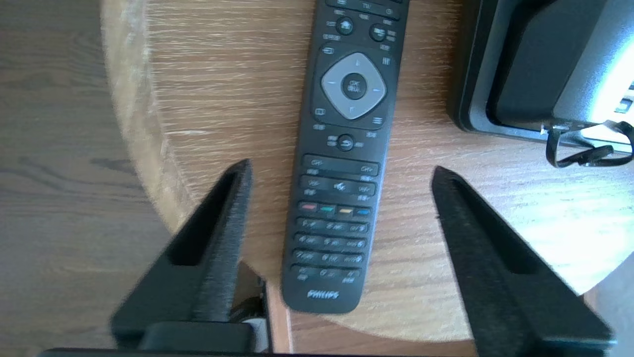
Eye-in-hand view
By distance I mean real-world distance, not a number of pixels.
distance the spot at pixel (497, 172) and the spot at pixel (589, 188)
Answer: Approx. 3.0 inches.
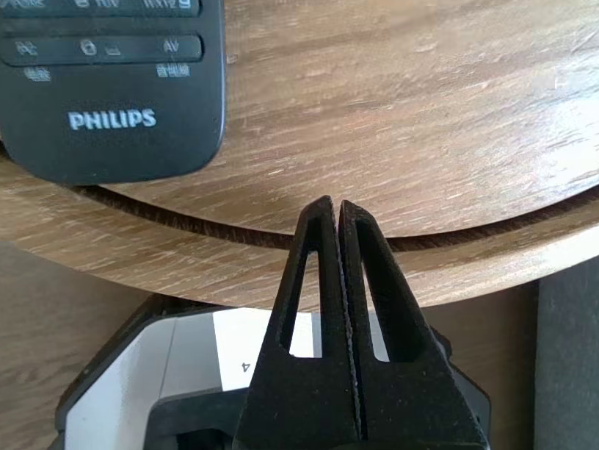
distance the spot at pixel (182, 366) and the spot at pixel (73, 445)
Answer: Approx. 5.8 inches.
